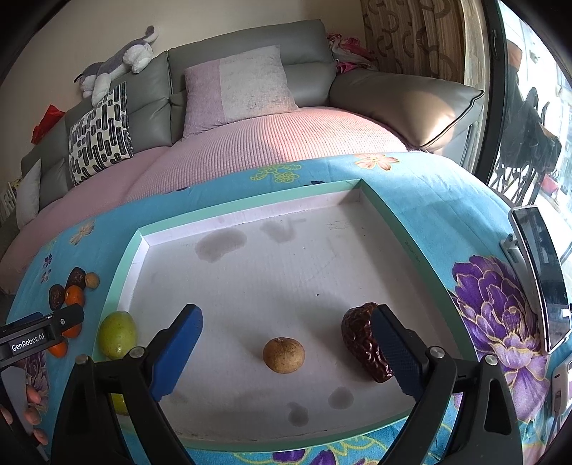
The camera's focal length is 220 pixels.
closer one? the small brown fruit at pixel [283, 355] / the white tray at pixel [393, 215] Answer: the small brown fruit
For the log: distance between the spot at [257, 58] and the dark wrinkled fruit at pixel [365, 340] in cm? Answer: 91.2 centimeters
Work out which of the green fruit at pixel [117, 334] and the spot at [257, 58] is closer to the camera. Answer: the green fruit at pixel [117, 334]
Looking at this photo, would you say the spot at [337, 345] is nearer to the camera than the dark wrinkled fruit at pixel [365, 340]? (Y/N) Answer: N
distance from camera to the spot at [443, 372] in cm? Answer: 5.1 centimeters
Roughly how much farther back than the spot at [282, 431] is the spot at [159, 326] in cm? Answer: 6.5 centimeters
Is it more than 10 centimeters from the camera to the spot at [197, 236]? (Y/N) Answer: Y
